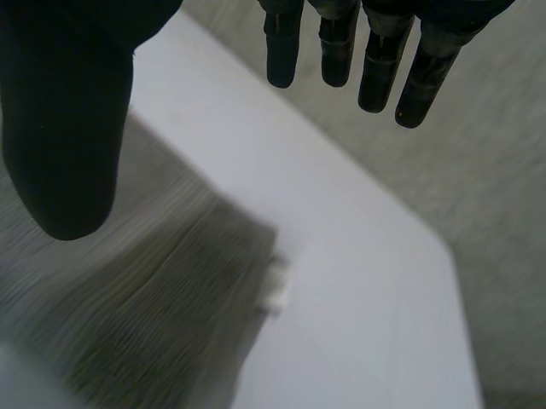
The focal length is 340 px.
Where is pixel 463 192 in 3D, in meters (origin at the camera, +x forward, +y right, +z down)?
(0.629, 0.365, -0.016)

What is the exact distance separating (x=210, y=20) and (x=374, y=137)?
0.405 m

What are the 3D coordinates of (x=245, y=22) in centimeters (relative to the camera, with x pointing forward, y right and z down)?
(65.2, -4.8, -35.0)

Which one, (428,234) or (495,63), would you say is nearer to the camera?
(495,63)

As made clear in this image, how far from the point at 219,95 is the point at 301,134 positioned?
0.544ft

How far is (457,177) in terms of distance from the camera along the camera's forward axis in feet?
2.042

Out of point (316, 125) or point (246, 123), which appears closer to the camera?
point (246, 123)

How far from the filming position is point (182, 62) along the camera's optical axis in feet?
1.685

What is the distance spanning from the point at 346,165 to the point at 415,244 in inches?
7.45

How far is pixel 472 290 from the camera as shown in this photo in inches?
27.44

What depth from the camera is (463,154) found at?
0.603m

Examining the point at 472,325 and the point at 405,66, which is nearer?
the point at 405,66

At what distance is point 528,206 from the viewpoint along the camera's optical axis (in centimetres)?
59.8

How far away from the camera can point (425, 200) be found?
2.165ft

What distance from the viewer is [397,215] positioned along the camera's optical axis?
631mm

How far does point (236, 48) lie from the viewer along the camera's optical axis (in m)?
0.678

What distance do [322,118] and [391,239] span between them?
276mm

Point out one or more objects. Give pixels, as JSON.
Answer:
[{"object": "small white tag", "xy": [279, 290]}]
